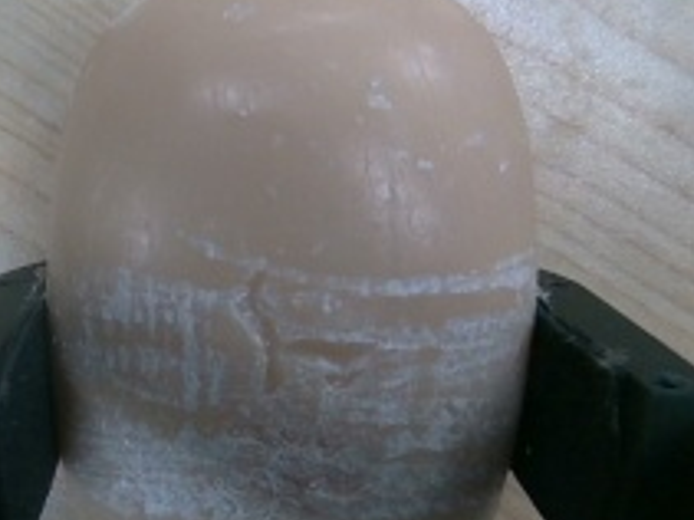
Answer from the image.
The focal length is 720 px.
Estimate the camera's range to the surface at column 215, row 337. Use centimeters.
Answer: ~6.9 centimetres
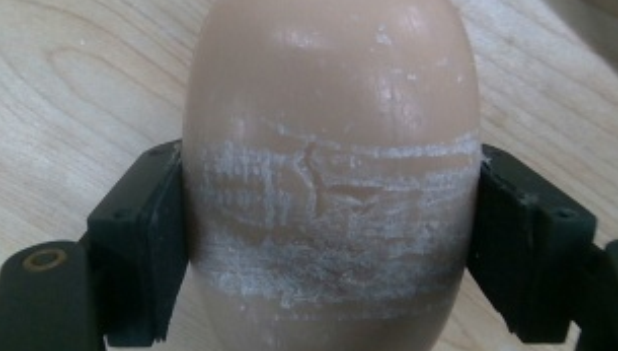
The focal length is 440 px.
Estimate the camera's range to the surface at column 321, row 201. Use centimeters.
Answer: ~7.3 centimetres
